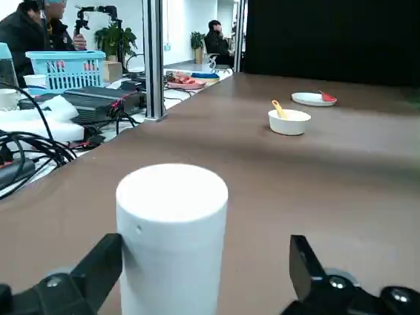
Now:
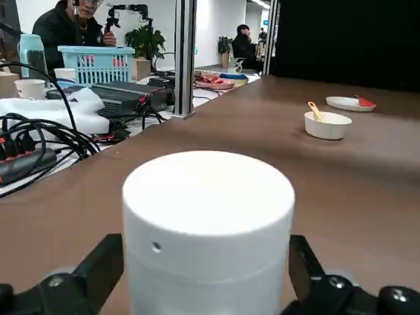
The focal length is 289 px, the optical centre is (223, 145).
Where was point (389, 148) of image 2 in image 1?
[344, 141]
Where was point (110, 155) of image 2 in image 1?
[87, 161]
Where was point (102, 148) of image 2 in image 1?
[78, 154]
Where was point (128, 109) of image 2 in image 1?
[101, 115]
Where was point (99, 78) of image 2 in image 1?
[70, 83]
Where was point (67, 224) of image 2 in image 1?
[51, 227]
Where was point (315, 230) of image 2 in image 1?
[272, 218]
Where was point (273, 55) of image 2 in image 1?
[243, 51]
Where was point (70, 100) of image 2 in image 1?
[43, 109]
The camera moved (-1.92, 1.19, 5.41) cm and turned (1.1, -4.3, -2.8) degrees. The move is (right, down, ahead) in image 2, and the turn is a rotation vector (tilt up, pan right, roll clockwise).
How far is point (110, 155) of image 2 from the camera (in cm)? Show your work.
In image 1: (87, 161)
Lens distortion: small
Without the rotation = (87, 161) rotated by (-1.1, 4.3, 2.8) degrees = (112, 160)
Parallax in y = 160 − 155 = 5 px, too small to triangulate
Estimated depth ≈ 54.7 cm
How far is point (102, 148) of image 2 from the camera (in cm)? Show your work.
In image 1: (78, 154)
Lens distortion: small
Without the rotation = (78, 154) rotated by (-1.1, 4.3, 2.8) degrees = (104, 153)
Parallax in y = 153 − 148 = 5 px, too small to triangulate
Estimated depth ≈ 59.2 cm
